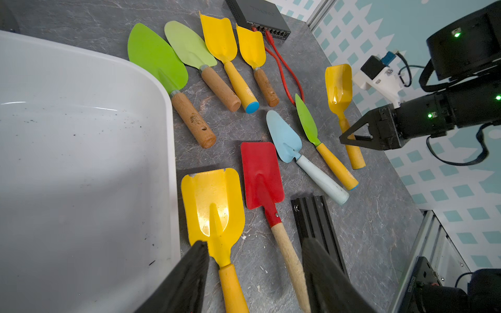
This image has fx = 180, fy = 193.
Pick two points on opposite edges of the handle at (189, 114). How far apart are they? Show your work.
Real span ≈ 9.2 cm
Edge pixels: (173, 91), (211, 146)
Span in pixels = sqrt((211 - 173)^2 + (146 - 91)^2) = 67 px
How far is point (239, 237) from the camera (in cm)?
21.9
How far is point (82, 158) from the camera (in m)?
0.170
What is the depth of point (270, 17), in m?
0.461
